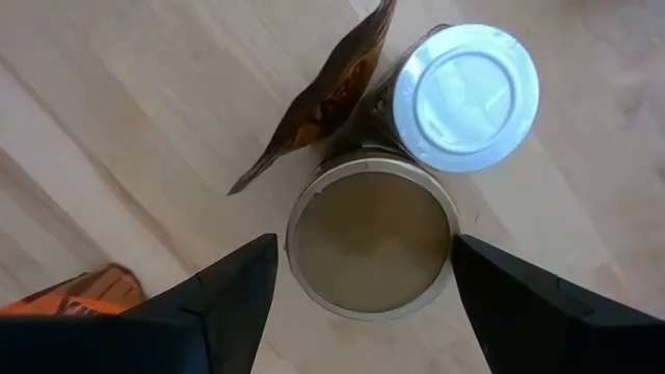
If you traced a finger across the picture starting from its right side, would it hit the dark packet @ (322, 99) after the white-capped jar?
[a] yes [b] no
a
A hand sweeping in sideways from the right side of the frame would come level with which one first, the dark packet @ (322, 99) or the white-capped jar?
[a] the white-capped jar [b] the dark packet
a
